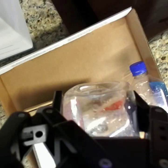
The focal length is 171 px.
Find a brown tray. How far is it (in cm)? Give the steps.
Location: (58, 68)
Endpoints: (0, 102), (147, 43)
Size in pixels = √((147 - 0)² + (102 - 43)²) = 158 px
Real size ≈ 32.8 cm
Depth = focal length × real size / size in pixels = 171 × 32.8 / 158 = 35.5 cm
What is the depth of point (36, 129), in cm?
11.4
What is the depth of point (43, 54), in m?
0.385
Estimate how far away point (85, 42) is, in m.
0.385
